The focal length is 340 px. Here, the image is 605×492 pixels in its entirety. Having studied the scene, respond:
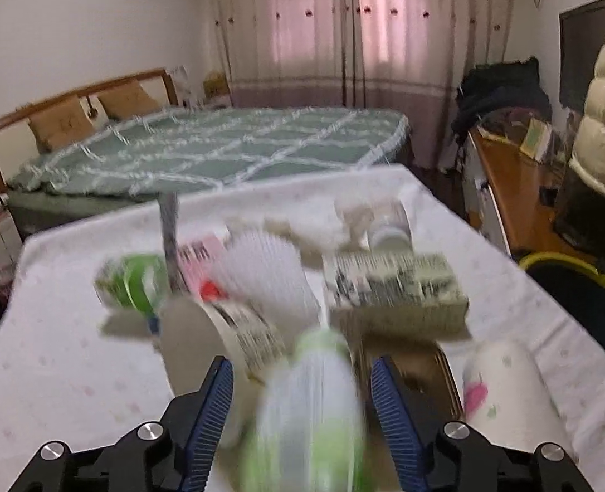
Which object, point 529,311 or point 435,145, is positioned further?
point 435,145

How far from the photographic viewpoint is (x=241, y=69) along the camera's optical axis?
10.589 ft

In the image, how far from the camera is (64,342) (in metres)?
0.267

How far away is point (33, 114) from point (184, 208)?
2.255 m

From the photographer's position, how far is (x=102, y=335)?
0.907 ft

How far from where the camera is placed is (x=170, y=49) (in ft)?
9.197

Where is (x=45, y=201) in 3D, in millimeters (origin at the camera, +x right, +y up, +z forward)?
(-1271, 258, 1348)

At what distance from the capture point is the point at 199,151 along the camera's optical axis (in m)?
1.551

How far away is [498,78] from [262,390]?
9.473 feet

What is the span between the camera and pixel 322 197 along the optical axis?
487 mm

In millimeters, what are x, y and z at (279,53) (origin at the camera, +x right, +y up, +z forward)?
(-220, 1929, 3028)

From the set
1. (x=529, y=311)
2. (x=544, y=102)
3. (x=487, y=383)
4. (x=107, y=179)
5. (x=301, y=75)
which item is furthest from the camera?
(x=301, y=75)

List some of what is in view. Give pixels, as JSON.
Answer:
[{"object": "green-and-white bottle", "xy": [307, 434]}]

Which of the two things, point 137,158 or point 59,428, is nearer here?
point 59,428

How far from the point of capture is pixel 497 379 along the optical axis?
16.7cm

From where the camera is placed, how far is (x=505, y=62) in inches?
93.99

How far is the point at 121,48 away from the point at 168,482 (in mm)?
3232

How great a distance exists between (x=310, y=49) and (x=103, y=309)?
128.99 inches
